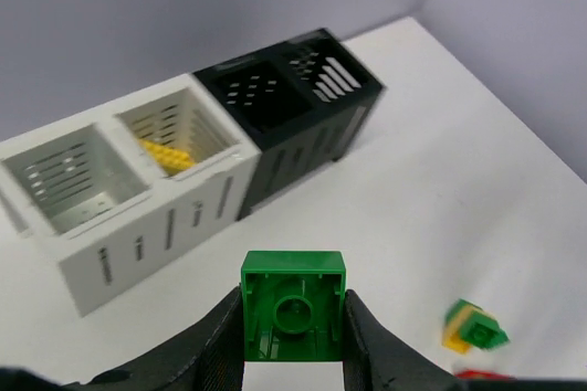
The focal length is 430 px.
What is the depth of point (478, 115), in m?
0.741
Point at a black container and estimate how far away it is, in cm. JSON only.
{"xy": [300, 95], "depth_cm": 44.2}
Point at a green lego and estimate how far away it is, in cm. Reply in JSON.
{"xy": [293, 288], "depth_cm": 13.4}
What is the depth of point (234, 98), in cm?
45.9
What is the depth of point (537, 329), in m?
0.569
